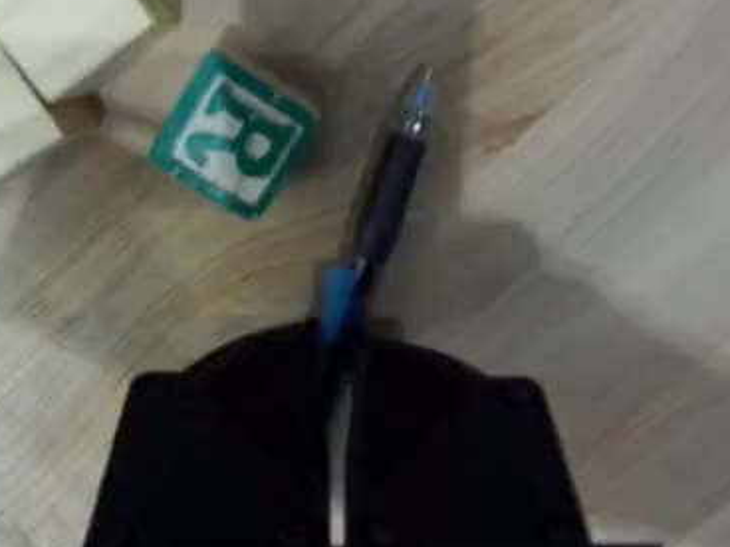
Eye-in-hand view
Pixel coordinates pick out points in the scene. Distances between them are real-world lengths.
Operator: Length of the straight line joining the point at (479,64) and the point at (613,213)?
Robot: 5.6 cm or so.
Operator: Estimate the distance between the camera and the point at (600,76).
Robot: That's 19.3 cm.
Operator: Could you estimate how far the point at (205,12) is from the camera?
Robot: It's roughly 18.2 cm from the lens.
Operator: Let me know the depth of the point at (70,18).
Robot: Its depth is about 15.2 cm.
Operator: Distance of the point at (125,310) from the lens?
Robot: The depth is 20.4 cm.
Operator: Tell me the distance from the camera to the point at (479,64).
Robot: About 19.0 cm.
